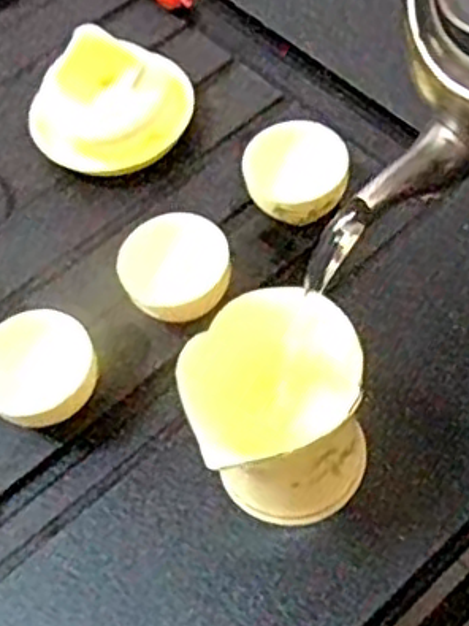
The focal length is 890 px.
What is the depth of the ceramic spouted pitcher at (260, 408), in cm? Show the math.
Edges: (272, 287), (270, 525)
True size ≈ 11.1 cm
Apparent size = sqrt((272 - 270)^2 + (525 - 287)^2) = 238 px
Distance from the camera = focal length * true size / apparent size = 890 * 11.1 / 238 = 41.5 cm
